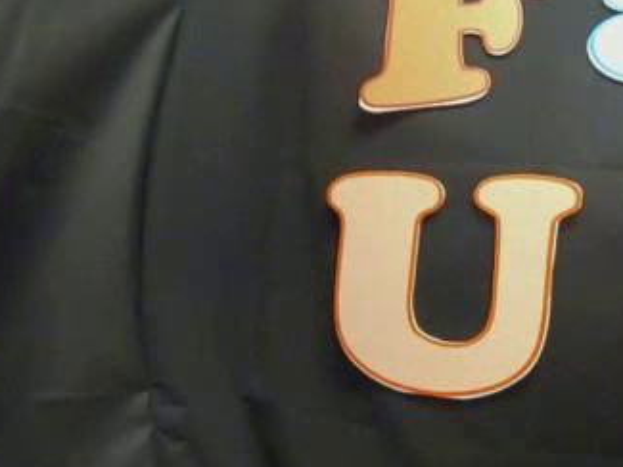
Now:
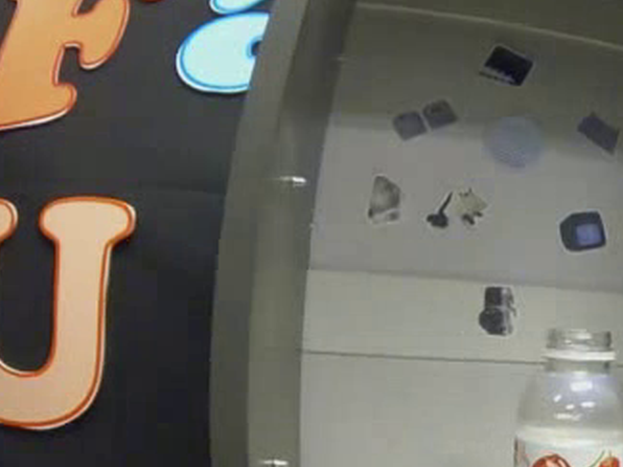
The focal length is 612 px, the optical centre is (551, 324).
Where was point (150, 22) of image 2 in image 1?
[546, 14]
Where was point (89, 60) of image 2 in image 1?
[494, 47]
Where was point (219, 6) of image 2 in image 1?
[613, 3]
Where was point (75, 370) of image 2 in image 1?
[514, 341]
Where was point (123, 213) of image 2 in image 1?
[570, 191]
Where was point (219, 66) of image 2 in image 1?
out of view
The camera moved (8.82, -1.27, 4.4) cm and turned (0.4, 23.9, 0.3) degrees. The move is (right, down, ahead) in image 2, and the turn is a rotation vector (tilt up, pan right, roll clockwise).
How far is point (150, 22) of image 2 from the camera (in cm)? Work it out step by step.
Same point in image 1: (546, 14)
Lens distortion: too large to triangulate
Depth by eye ≈ 24.2 cm
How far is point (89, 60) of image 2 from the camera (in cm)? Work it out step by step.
Same point in image 1: (494, 47)
Lens distortion: too large to triangulate
Depth by eye ≈ 23.0 cm
